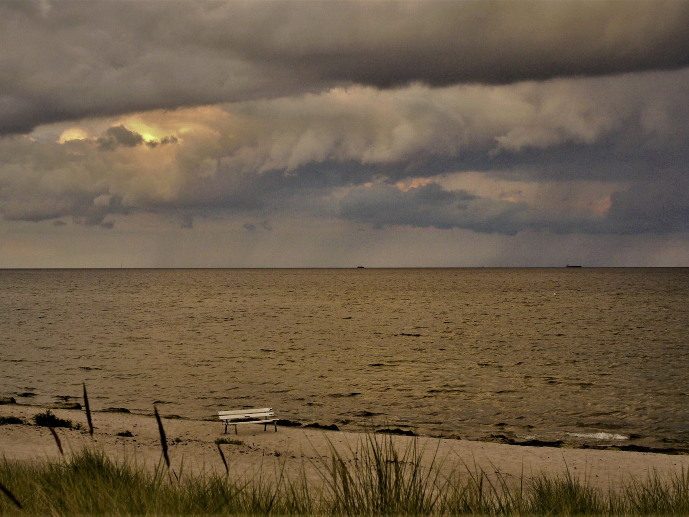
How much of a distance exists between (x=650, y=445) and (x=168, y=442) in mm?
15713

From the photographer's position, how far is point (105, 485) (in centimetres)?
567

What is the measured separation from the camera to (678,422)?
22095 millimetres

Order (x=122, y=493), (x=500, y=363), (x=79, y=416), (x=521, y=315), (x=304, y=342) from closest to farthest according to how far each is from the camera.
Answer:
(x=122, y=493) → (x=79, y=416) → (x=500, y=363) → (x=304, y=342) → (x=521, y=315)

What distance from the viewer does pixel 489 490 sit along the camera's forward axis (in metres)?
5.88

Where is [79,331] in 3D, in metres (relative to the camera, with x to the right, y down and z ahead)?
(-26.99, 7.51, 57.98)

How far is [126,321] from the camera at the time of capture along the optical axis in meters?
69.9

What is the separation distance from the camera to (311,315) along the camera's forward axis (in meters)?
77.6

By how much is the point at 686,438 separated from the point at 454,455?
9.60 metres

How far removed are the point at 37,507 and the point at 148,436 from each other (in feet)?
47.9

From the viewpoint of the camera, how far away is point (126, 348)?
45.6 meters

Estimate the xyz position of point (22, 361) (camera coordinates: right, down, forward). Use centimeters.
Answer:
(-2204, 705, 3905)

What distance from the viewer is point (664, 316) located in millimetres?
73084

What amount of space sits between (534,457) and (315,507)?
1327cm

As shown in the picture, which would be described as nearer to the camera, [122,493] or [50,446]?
[122,493]

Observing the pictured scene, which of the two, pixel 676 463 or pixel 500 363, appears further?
pixel 500 363

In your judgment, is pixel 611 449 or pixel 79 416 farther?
pixel 79 416

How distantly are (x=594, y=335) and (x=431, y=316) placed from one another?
26.9 metres

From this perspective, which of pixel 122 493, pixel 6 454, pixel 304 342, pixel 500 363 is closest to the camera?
pixel 122 493

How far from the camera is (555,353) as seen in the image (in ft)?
137

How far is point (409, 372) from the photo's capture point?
111ft

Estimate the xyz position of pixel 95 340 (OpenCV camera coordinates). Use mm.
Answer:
(-22275, 7344, 51052)

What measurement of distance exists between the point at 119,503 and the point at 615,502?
554cm
